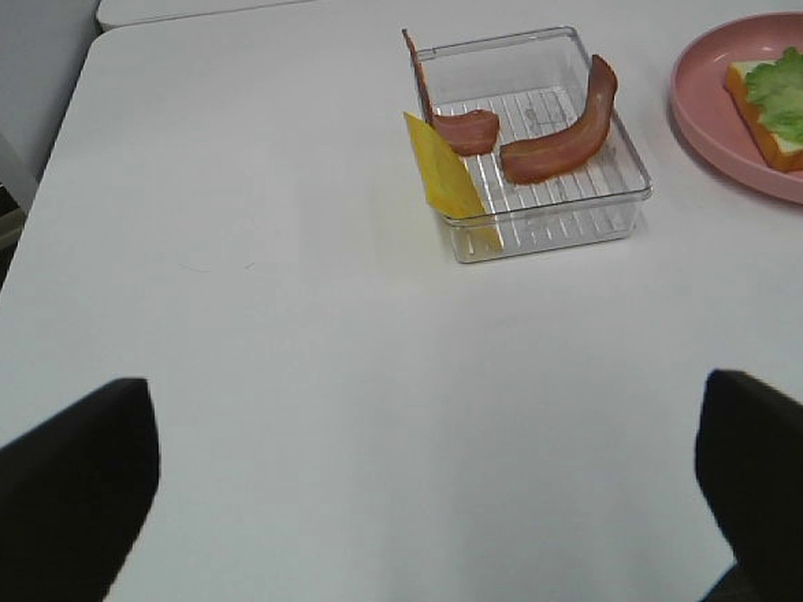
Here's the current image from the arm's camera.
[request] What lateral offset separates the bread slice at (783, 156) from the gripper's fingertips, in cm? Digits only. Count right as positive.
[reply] 24.7
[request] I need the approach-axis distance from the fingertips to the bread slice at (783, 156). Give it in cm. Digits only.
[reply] 34.8
